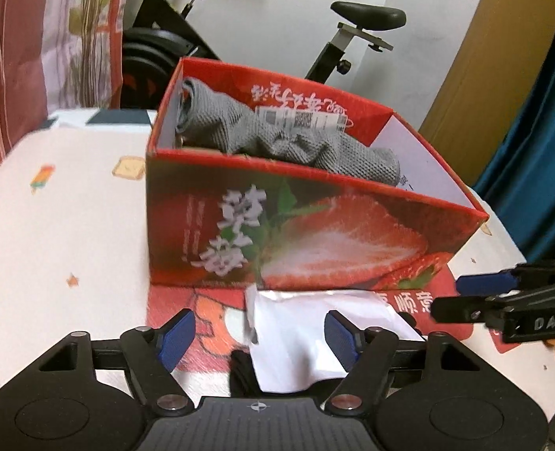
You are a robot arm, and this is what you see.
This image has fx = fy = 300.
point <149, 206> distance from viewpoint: 0.17 metres.
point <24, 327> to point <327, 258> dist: 0.26 metres.
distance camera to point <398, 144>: 0.38 metres.
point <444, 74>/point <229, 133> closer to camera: Point <229, 133>.
